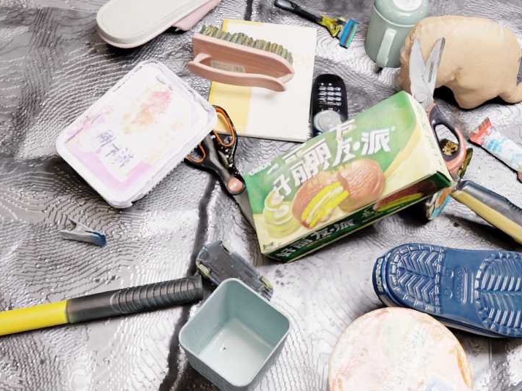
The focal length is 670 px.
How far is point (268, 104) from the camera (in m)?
0.971
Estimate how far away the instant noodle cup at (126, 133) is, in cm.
85.8
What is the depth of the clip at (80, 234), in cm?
81.7
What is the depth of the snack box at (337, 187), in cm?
80.8
